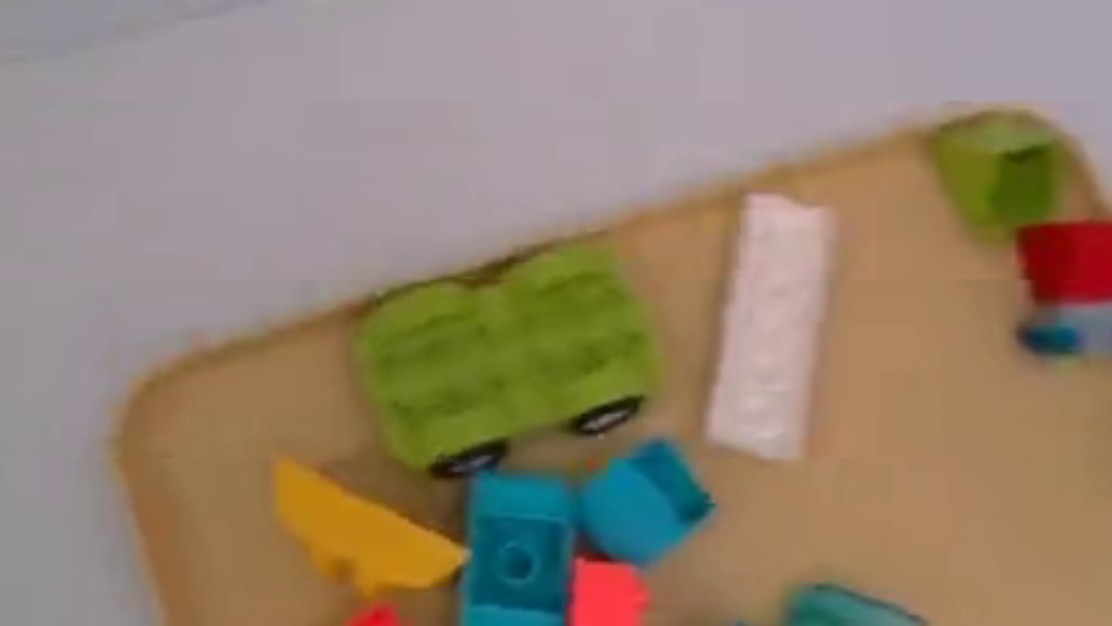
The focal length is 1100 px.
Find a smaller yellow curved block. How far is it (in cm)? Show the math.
Pixel: (370, 549)
Opposite edges: (275, 500), (437, 583)
Size in the image = sqrt((437 - 275)^2 + (583 - 500)^2) = 182 px
Actual size ≈ 5.5 cm
Depth = focal length * actual size / size in the image = 1100 * 5.5 / 182 = 33.2 cm
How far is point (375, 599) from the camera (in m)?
0.351
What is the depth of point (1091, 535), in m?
0.387
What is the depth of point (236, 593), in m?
0.351
